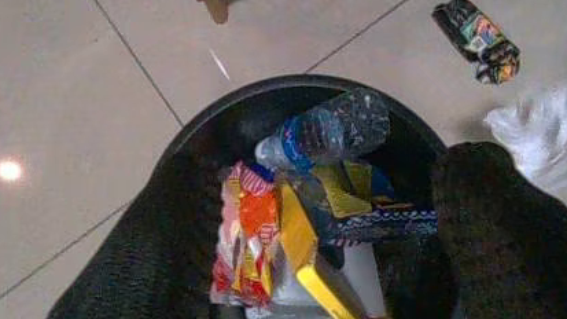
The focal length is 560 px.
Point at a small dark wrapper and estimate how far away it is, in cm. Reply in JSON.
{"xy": [481, 41], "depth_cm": 67.1}
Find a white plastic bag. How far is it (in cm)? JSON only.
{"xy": [545, 128], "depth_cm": 65.5}
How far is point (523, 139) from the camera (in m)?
0.653
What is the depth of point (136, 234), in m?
0.074
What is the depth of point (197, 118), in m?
0.455
